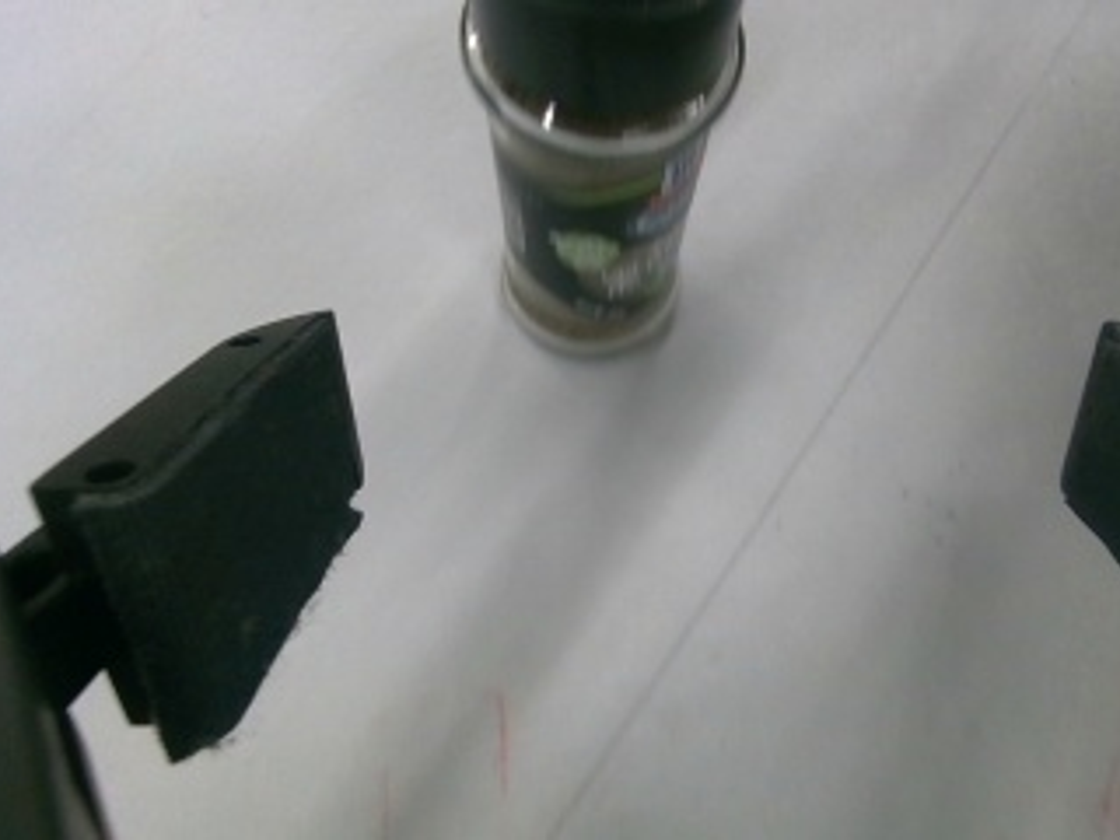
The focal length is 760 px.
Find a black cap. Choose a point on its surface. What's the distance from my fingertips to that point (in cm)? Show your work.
Where the fingertips would meet: at (698, 387), depth ≈ 10.8 cm
Black cap: at (617, 61), depth ≈ 9.6 cm
Ahead = object depth − fingertip depth = 9.6 − 10.8 = -1.2 cm
Right of the fingertips ≈ -1.1 cm
Down from the fingertips ≈ -4.1 cm
Total distance = √(ahead² + right² + down²) = √((-1.2)² + (-1.1)² + (-4.1)²) = 4.4 cm
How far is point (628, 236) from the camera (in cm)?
13.2
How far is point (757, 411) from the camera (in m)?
0.178
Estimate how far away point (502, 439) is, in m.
0.170
